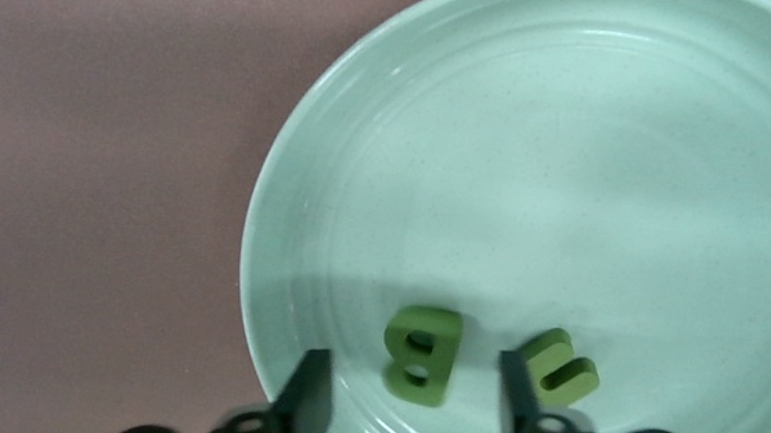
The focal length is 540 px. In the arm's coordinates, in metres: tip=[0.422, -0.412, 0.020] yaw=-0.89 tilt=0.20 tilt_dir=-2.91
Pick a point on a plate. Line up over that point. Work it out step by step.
Plate: pixel (626, 154)
Where the gripper would land: (420, 369)
Error right in the picture ~ 0.064 m
Error up in the picture ~ 0.071 m
Picture right, in the arm's axes = (cos(yaw), sin(yaw)) = (cos(-0.89), sin(-0.89)) = (0.629, -0.777)
Picture up, in the arm's axes = (-sin(yaw), cos(yaw)) = (0.777, 0.629)
Move = error right * picture right + error up * picture up = 0.064 * (0.629, -0.777) + 0.071 * (0.777, 0.629) = (0.095, -0.005) m
New position = tip + move = (0.422, -0.412) + (0.095, -0.005) = (0.517, -0.417) m
Length of the move = sqrt(0.095**2 + (-0.005)**2) = 0.095 m
Lined up before the move (within 0.02 m)? 0.095 >= 0.02, so no
